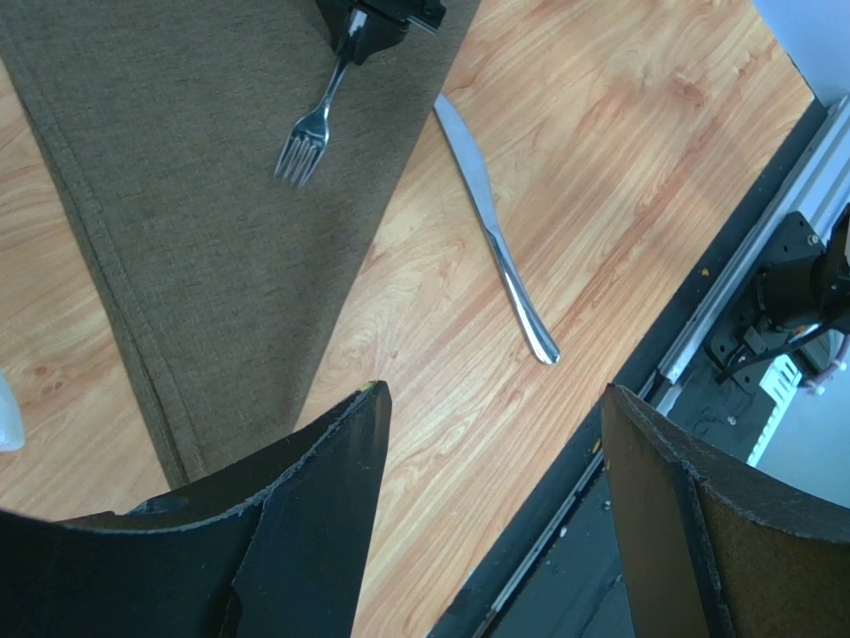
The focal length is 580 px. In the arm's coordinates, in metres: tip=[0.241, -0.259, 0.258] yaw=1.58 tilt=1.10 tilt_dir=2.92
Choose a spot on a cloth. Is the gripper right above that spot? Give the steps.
Cloth: at (168, 85)
Going straight down, the gripper lands at: (336, 411)
Gap right in the picture ≈ -0.114 m
Gap up in the picture ≈ 0.194 m
Picture right, in the arm's axes = (cos(yaw), sin(yaw)) = (cos(1.58), sin(1.58)) = (-0.009, 1.000)
Picture up, in the arm's axes = (-sin(yaw), cos(yaw)) = (-1.000, -0.009)
Move = gap right · picture right + gap up · picture up = -0.114 · (-0.009, 1.000) + 0.194 · (-1.000, -0.009) = (-0.193, -0.116) m
New position = tip + move = (0.241, -0.259) + (-0.193, -0.116) = (0.048, -0.375) m
Length of the move = √((-0.193)² + (-0.116)²) = 0.225 m
Lined up (within 0.02 m)? 0.225 ≥ 0.02, so no
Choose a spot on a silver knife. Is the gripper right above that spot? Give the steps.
Silver knife: at (464, 147)
Going straight down, the gripper lands at: (336, 411)
Gap right in the picture ≈ 0.082 m
Gap up in the picture ≈ 0.199 m
Picture right, in the arm's axes = (cos(yaw), sin(yaw)) = (cos(1.58), sin(1.58)) = (-0.009, 1.000)
Picture up, in the arm's axes = (-sin(yaw), cos(yaw)) = (-1.000, -0.009)
Move = gap right · picture right + gap up · picture up = 0.082 · (-0.009, 1.000) + 0.199 · (-1.000, -0.009) = (-0.200, 0.080) m
New position = tip + move = (0.241, -0.259) + (-0.200, 0.080) = (0.041, -0.179) m
Length of the move = √((-0.200)² + 0.080²) = 0.215 m
Lined up (within 0.02 m)? 0.215 ≥ 0.02, so no
